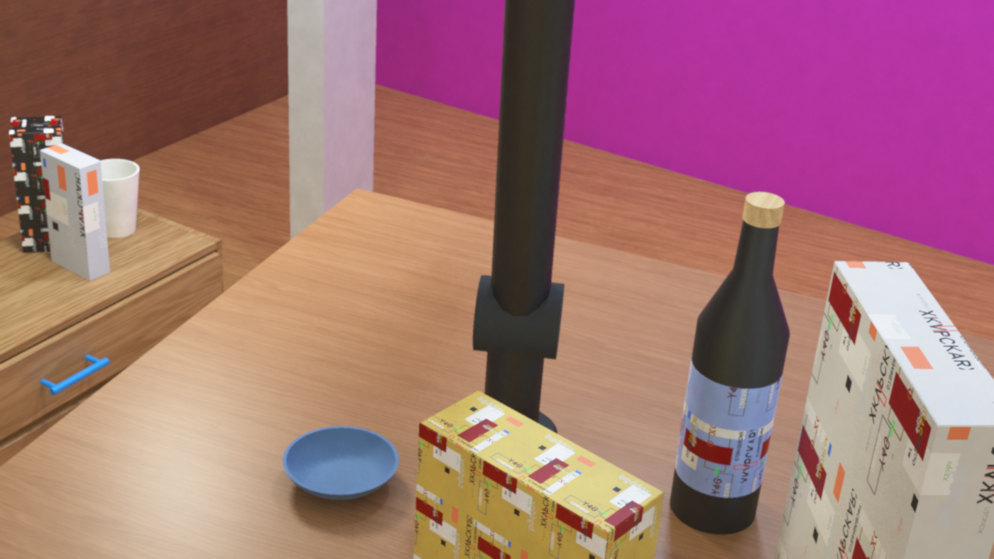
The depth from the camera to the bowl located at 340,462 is 123.2 cm.
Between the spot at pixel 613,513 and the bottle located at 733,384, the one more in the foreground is the spot at pixel 613,513.
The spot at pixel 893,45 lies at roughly 363.3 cm from the camera.
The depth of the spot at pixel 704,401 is 112.9 cm.
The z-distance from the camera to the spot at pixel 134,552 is 111.4 cm.
